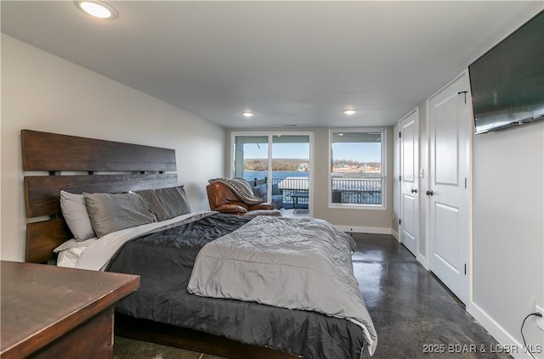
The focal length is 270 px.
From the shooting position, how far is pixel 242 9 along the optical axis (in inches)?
61.8

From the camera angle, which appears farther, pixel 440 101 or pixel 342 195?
pixel 342 195

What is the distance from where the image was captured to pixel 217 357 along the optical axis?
1799mm

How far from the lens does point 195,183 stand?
14.9ft

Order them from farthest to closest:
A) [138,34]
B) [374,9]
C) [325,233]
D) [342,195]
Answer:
[342,195] > [325,233] > [138,34] > [374,9]

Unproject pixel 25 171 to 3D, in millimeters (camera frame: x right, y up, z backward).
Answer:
(-1805, 56, -1956)

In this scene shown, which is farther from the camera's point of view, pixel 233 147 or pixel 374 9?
pixel 233 147

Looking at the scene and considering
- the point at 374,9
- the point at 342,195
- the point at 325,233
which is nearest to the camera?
the point at 374,9

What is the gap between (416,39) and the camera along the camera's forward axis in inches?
74.1

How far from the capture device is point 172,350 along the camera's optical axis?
1.88 meters

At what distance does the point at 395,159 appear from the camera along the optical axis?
16.7 feet

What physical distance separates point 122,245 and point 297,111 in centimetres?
304

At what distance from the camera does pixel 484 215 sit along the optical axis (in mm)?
2178

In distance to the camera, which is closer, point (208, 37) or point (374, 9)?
point (374, 9)

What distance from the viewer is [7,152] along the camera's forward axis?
1851 mm

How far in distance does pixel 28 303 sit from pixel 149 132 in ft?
9.81

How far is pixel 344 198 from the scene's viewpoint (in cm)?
569

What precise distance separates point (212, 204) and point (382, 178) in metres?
3.52

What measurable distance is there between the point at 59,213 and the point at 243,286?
164 cm

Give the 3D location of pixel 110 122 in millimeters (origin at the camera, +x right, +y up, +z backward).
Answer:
(-1660, 587, -2758)

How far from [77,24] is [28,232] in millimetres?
1488

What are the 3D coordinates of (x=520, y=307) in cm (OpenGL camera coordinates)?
(162, -84, -175)

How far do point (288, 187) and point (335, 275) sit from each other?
4258mm
